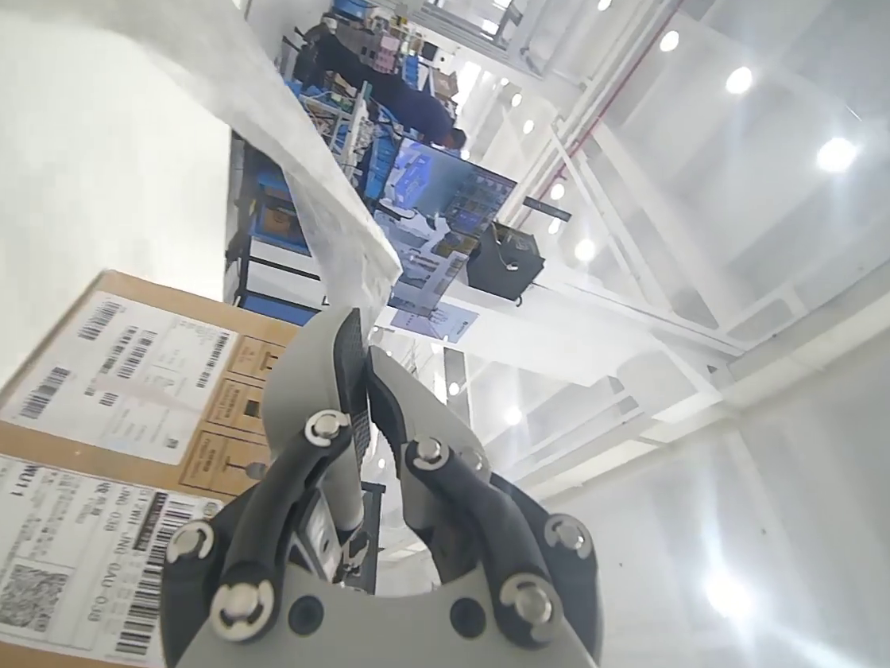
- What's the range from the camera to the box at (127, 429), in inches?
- 8.1in.
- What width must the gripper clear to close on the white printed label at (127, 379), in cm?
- 9.7cm.
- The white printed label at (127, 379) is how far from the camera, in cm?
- 22.0cm.
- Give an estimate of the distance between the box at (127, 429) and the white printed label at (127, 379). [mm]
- 32mm.
